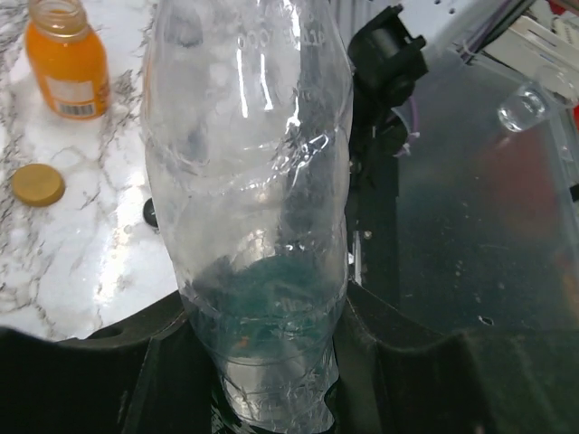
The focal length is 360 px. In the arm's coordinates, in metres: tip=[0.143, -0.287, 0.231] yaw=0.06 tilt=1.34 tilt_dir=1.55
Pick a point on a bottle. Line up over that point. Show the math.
Bottle: at (249, 181)
Where the gripper would land: (208, 335)
Offset right in the image ≈ -0.030 m, ignoring height (the point only appears right of the landing spot because of the viewpoint)
Offset up in the image ≈ -0.008 m, ignoring height (the point only appears above the landing spot because of the viewpoint)
Image right, in the arm's axes = (cos(yaw), sin(yaw)) = (cos(0.06), sin(0.06)) = (0.998, 0.060)
Image up, in the arm's axes = (-sin(yaw), cos(yaw)) = (-0.060, 0.998)
Move = offset right × image right + offset up × image up = -0.030 × (0.998, 0.060) + (-0.008) × (-0.060, 0.998) = (-0.029, -0.010) m
Goal = tip + move = (0.143, -0.287) + (-0.029, -0.010) = (0.114, -0.297) m
Distance to move = √((-0.029)² + (-0.010)²) = 0.031 m
Lined up to begin with (within 0.02 m)? 0.031 ≥ 0.02, so no
